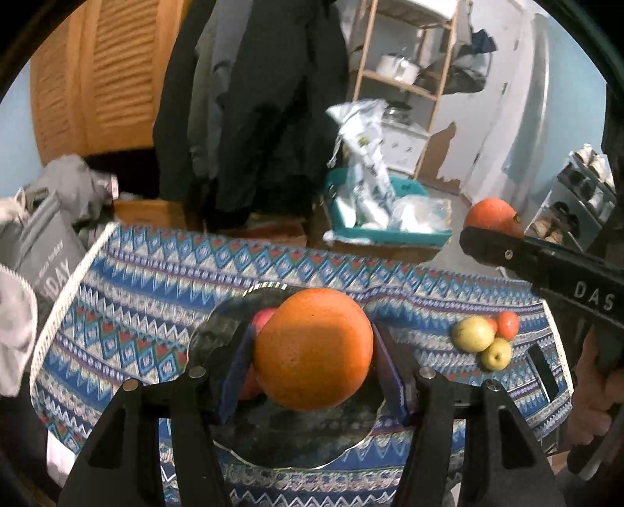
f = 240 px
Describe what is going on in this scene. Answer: A black gripper is holding a round orange fruit above a table covered with a patterned cloth. More fruit, a dark plate and a phone-like device are on the table, and another gripper held by a hand is at the right. Behind the table are hanging dark clothes, a storage bin and a shelf with cookware.
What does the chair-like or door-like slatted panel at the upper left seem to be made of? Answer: Wood
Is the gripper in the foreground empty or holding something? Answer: It is holding a round orange fruit.
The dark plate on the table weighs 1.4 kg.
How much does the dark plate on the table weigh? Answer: The dark plate weighs 1.4 kg.
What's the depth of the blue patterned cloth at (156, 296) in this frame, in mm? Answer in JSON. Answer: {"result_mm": 323}
